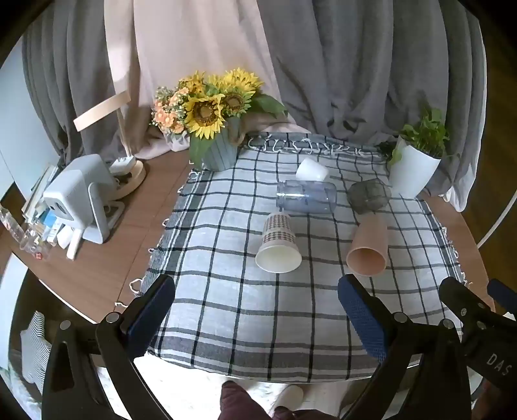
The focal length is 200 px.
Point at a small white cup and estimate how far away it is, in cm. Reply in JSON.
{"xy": [279, 256], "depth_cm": 30.5}
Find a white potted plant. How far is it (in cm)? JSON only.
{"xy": [419, 151], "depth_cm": 33.8}
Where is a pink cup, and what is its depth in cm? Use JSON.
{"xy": [367, 257], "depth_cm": 32.0}
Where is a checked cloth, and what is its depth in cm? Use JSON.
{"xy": [236, 318], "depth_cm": 28.3}
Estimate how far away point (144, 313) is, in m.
0.070
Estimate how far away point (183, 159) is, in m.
0.606
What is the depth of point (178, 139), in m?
0.639
